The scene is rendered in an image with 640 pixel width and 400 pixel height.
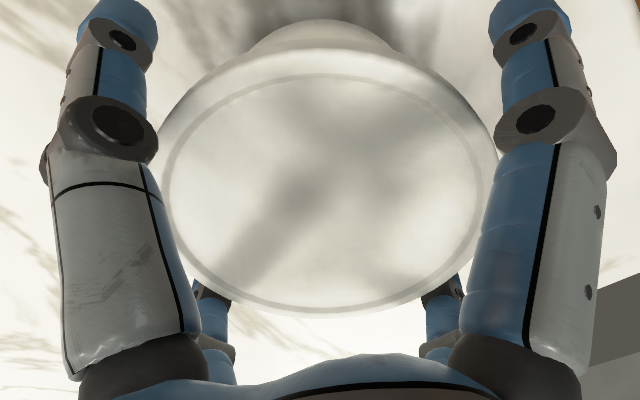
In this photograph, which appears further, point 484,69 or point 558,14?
point 484,69

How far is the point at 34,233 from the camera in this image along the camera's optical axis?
0.217 meters

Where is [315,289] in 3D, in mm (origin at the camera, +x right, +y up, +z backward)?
(-2, -35, -132)

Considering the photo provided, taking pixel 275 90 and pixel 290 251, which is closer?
pixel 275 90

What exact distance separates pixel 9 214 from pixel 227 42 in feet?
0.584

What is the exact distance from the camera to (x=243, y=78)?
0.078 m

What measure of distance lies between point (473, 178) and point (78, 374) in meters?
0.097

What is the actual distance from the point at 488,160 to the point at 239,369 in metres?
0.333

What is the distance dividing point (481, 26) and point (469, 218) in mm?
85

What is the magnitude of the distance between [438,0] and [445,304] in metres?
0.117

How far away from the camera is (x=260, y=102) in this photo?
83mm

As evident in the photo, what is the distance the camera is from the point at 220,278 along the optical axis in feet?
0.420

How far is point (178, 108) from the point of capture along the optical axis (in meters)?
0.083

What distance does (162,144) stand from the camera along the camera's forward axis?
0.089 m

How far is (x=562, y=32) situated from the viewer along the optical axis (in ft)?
0.232

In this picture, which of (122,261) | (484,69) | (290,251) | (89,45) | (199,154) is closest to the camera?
(122,261)

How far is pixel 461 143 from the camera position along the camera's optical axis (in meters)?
0.090

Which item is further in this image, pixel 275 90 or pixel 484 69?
pixel 484 69

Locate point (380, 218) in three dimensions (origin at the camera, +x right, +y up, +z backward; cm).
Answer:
(1.9, -0.6, -10.8)

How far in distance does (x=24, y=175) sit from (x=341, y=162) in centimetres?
19.2

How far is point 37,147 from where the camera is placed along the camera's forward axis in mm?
177

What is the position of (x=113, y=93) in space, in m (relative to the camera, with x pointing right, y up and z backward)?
(-0.039, 0.020, -0.064)

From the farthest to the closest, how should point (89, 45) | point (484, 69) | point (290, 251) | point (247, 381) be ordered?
point (247, 381) > point (484, 69) > point (290, 251) > point (89, 45)
